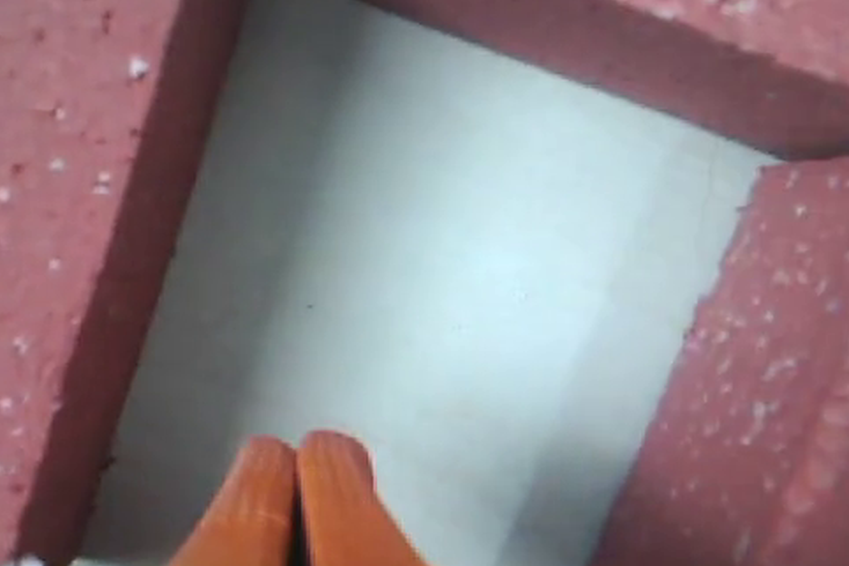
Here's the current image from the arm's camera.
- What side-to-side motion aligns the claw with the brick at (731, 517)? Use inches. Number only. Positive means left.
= -2.5
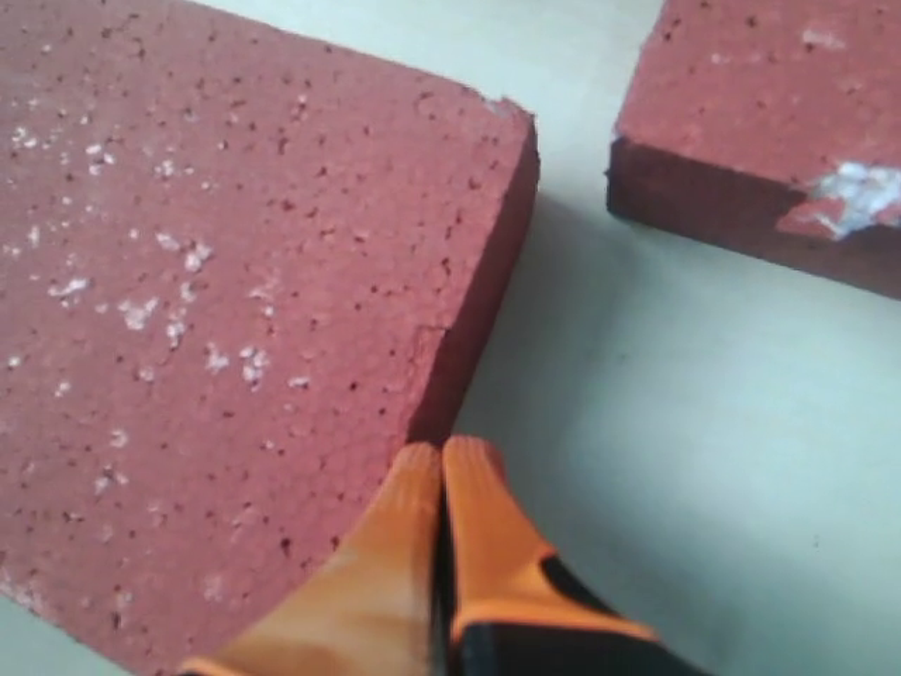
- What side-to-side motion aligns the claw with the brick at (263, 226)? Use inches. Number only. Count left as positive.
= 1.3
